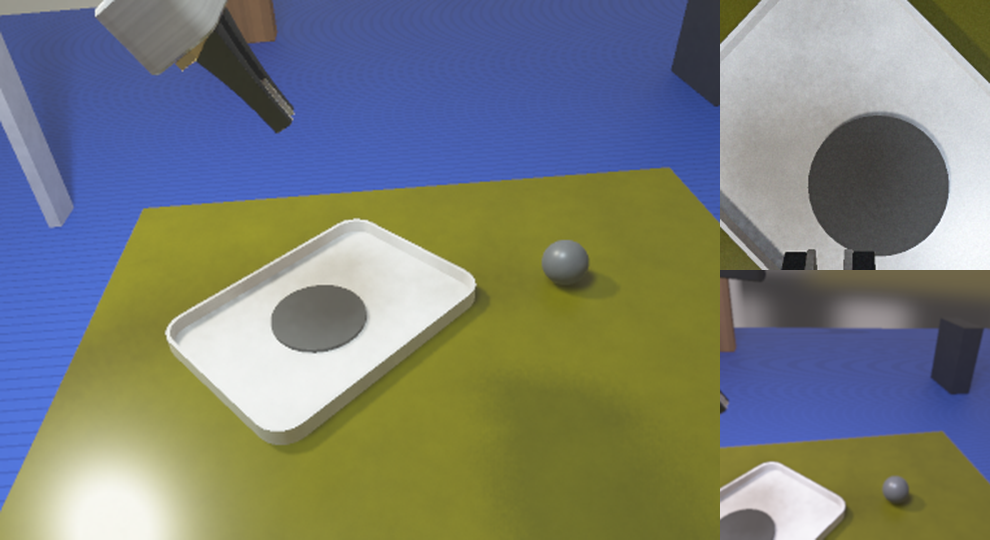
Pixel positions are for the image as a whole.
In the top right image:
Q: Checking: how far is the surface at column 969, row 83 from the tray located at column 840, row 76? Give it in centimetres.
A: 8.2 centimetres.
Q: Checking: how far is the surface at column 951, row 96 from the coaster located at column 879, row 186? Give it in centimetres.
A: 7.2 centimetres.
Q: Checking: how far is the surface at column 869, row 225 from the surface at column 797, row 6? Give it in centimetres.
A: 14.7 centimetres.
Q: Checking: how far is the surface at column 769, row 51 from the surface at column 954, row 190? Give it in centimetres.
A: 14.7 centimetres.
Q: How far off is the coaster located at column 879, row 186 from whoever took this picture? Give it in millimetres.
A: 331 millimetres.
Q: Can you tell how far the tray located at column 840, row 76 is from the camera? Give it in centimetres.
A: 33.7 centimetres.
